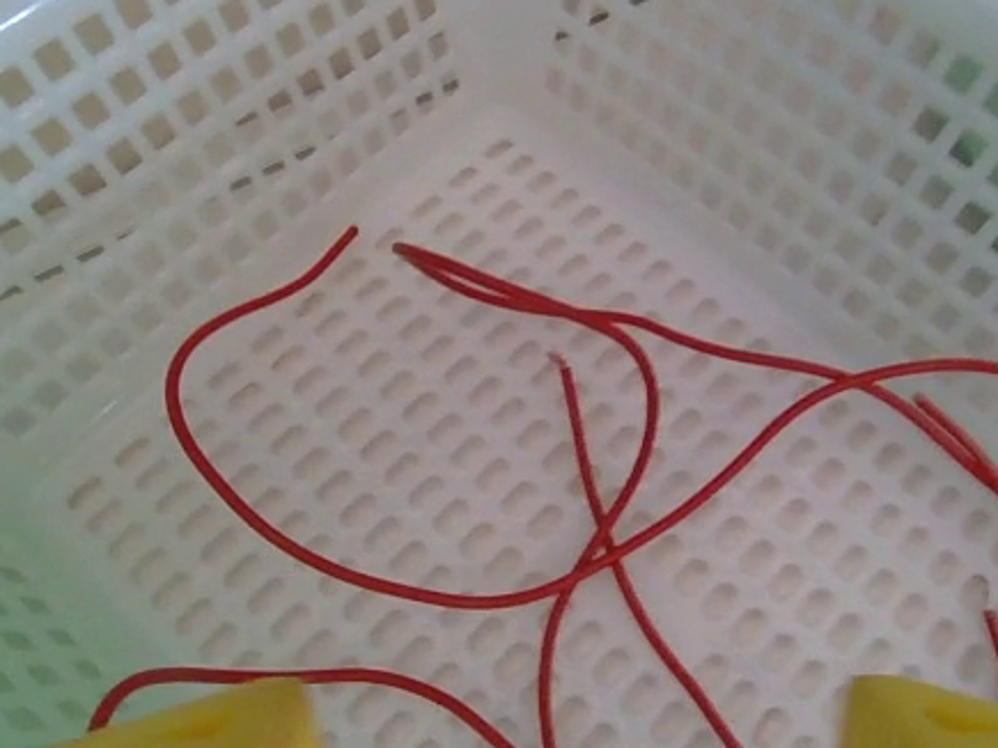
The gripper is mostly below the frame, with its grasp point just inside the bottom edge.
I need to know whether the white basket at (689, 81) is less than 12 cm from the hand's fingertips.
No
